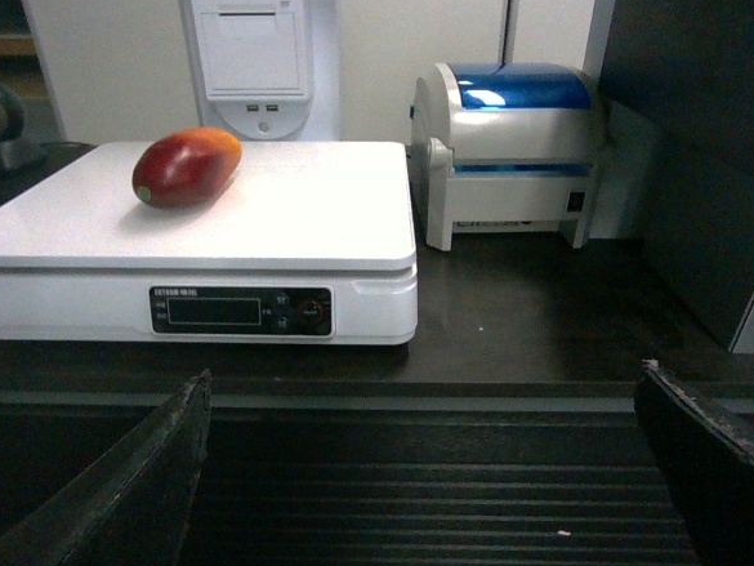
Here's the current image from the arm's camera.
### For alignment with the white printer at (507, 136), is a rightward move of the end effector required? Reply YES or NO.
YES

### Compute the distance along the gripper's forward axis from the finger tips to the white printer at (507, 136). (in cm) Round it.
Counting only the direction the gripper points, the white printer at (507, 136) is ahead of the jaw tips by 42 centimeters.

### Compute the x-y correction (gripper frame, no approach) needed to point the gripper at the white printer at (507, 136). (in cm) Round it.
The sideways and vertical offset from the gripper's axis to the white printer at (507, 136) is 12 centimeters to the right and 6 centimeters down.

